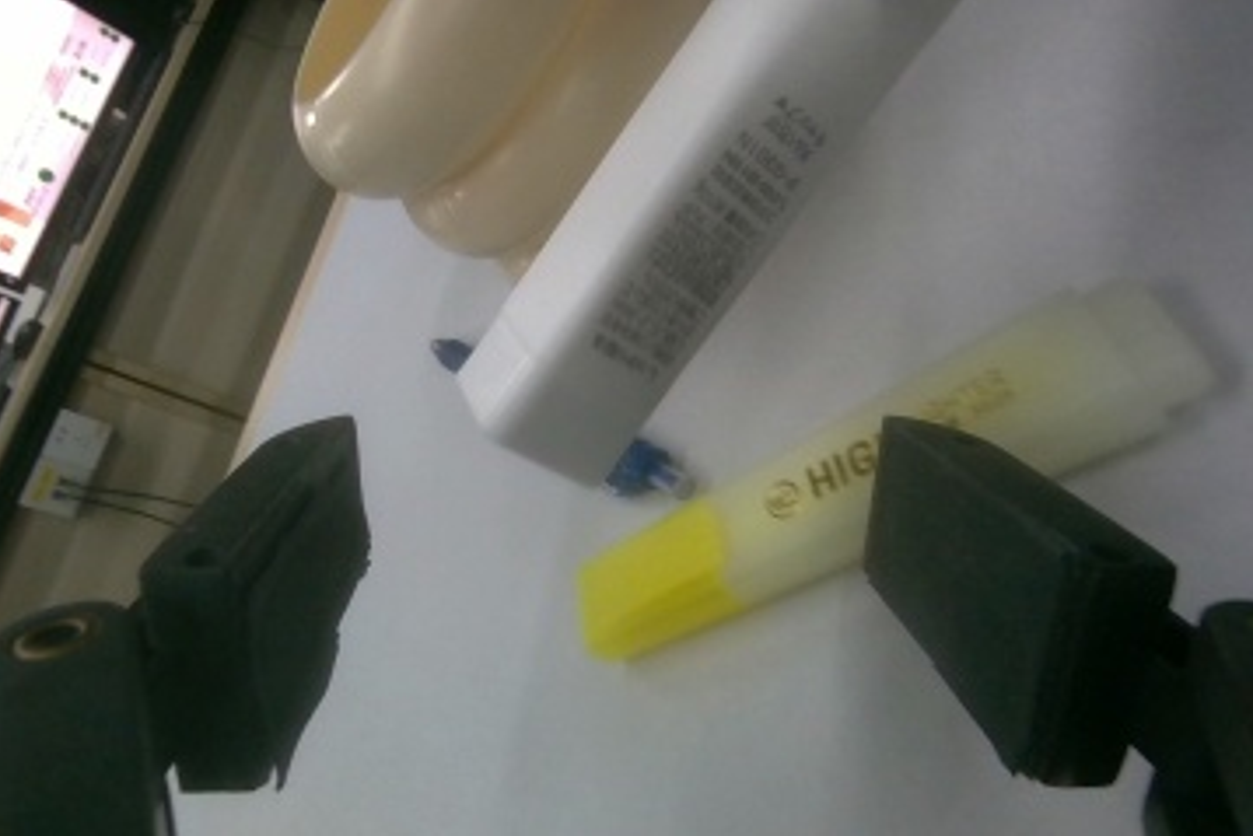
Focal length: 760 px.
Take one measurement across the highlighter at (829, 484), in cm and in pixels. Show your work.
Actual size ≈ 11.9 cm
Edge pixels: (580, 592), (1184, 332)
Size in pixels = √((1184 - 580)² + (592 - 332)²) = 658 px
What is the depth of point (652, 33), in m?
0.165
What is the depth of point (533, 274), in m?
0.100
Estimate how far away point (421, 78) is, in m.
0.156
